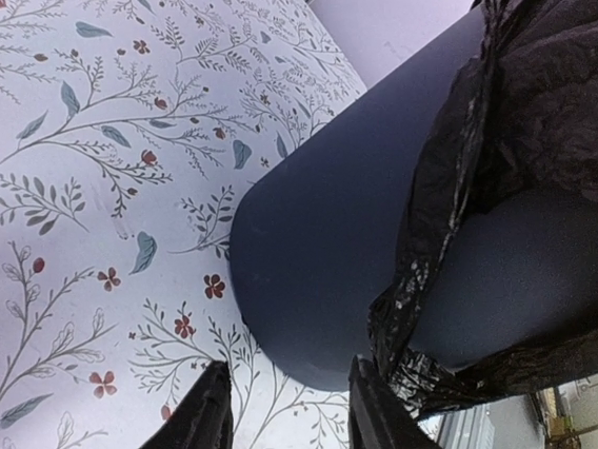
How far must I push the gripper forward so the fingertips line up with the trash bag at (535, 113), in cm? The axial distance from the jaws to the trash bag at (535, 113) is 3.7 cm.
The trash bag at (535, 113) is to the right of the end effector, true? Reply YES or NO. YES
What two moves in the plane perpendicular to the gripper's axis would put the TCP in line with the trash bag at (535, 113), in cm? The in-plane displacement from the gripper axis to the trash bag at (535, 113) amounts to 8.1 cm to the right and 6.9 cm up.
